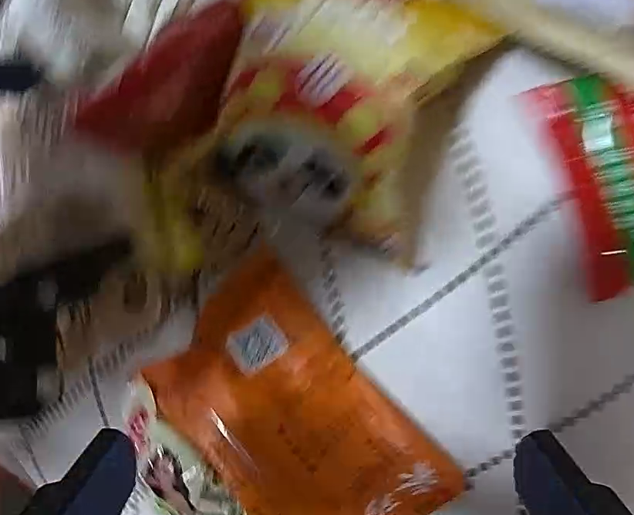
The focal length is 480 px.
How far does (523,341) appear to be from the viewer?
12.5 cm

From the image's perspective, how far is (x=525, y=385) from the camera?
0.409 ft

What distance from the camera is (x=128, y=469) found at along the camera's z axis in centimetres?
9.7

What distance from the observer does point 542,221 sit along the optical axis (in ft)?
0.412

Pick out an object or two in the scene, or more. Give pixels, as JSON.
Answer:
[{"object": "orange packet", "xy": [295, 432]}]

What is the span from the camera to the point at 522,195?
5.04 inches

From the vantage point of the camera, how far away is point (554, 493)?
8.2 centimetres

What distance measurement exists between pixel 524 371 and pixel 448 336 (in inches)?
0.98

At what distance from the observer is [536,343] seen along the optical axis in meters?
0.124

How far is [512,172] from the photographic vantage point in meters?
0.129

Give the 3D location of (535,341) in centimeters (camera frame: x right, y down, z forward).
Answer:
(6.1, 2.3, 12.4)

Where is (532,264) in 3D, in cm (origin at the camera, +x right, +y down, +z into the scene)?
(6.0, 0.1, 12.6)

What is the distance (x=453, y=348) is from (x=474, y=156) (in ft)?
0.185
